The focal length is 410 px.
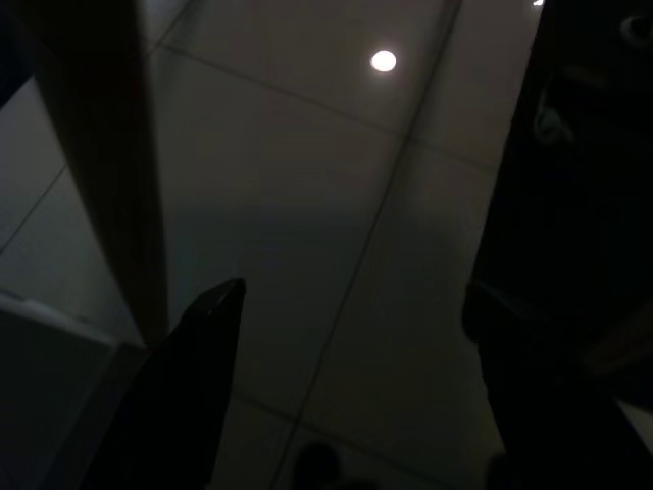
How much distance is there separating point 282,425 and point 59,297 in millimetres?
435

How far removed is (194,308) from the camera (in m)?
0.092

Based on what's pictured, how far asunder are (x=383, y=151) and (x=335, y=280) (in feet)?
0.958

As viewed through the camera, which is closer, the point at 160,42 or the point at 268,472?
the point at 268,472

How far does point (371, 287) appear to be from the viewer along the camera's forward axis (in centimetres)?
72.7

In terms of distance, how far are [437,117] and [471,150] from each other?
10.1 cm

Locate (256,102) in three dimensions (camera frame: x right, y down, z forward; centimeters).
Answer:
(-14.7, -30.1, 85.4)

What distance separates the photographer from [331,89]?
87.3 cm

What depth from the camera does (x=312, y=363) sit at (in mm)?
670

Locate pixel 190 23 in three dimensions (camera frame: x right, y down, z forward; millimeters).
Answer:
(-305, -496, 903)

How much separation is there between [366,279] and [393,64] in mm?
502

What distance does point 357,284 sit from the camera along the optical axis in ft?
2.386

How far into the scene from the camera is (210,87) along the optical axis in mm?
860

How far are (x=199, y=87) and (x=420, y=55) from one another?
1.624 ft

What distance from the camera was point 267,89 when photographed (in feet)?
2.839

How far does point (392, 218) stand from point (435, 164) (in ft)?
0.515

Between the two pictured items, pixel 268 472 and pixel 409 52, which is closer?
pixel 268 472

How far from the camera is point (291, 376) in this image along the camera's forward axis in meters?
0.660

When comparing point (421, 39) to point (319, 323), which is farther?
point (421, 39)

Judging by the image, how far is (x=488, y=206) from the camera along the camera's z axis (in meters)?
0.809

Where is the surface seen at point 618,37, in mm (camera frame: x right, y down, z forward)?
(686, -490, 947)
